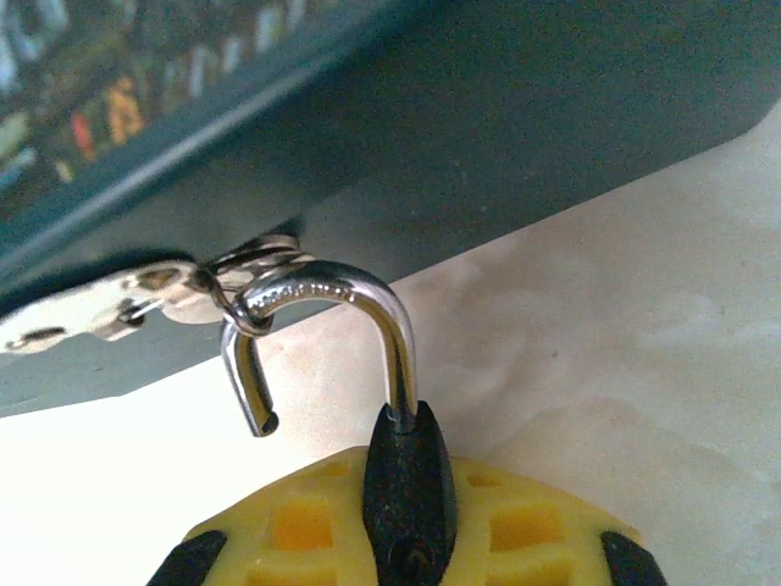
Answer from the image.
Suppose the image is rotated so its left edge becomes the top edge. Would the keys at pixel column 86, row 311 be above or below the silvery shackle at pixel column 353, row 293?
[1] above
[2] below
1
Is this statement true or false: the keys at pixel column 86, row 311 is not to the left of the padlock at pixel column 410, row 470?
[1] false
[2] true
1
